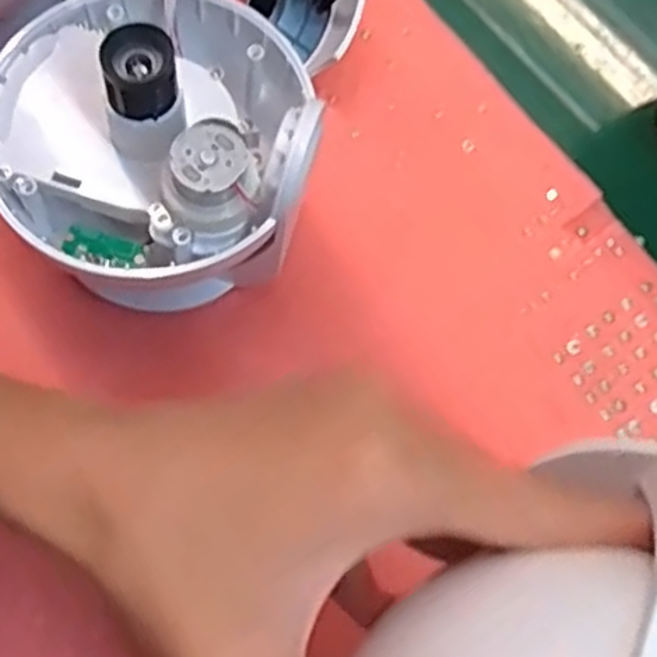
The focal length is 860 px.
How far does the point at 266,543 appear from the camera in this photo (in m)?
0.181

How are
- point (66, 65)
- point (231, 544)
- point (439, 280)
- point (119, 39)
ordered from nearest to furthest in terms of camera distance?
point (231, 544), point (119, 39), point (66, 65), point (439, 280)

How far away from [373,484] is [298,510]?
0.055 feet

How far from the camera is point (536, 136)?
391 mm

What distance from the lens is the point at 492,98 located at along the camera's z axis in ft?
1.300

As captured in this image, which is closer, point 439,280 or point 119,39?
point 119,39

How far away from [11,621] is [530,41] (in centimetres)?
34.3

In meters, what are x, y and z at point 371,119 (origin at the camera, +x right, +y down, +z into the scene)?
(0.019, -0.095, 0.384)

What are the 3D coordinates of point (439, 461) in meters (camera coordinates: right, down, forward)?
(0.023, 0.027, 0.194)

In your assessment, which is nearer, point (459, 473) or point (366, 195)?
point (459, 473)

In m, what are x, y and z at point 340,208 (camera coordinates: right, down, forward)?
(0.005, -0.051, 0.360)

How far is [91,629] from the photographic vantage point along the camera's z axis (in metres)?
0.315

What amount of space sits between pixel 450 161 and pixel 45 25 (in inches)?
7.19

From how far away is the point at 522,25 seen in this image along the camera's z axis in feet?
1.403

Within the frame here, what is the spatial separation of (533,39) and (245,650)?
13.63 inches

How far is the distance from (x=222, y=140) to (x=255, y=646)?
151 millimetres

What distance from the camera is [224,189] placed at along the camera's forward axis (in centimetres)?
26.5

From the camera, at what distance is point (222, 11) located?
0.314m

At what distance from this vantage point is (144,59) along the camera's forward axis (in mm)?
260

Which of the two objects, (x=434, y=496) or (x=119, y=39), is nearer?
(x=434, y=496)

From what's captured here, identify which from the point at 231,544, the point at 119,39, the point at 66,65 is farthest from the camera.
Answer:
the point at 66,65

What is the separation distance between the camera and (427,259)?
0.368 metres

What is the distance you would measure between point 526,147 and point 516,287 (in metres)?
0.066
